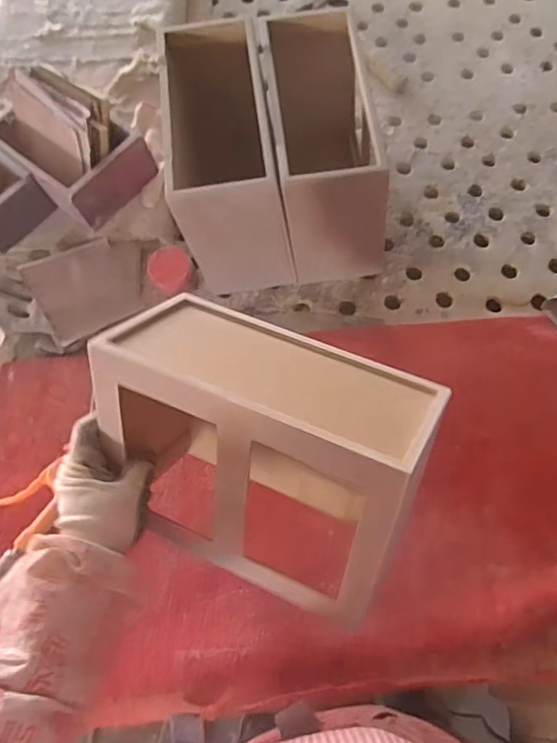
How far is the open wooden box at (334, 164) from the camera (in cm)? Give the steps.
Endpoints: (309, 11), (349, 280)
Real size ≈ 36.9 cm
Size in the image = √((349 − 309)² + (280 − 11)²) = 272 px
Focal length ≈ 530 px
Depth = focal length × real size / size in the image = 530 × 36.9 / 272 = 71.9 cm
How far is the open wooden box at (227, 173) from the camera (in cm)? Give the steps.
Endpoints: (194, 23), (241, 293)
Real size ≈ 36.8 cm
Size in the image = √((241 − 194)² + (293 − 23)²) = 274 px
Depth = focal length × real size / size in the image = 530 × 36.8 / 274 = 71.2 cm
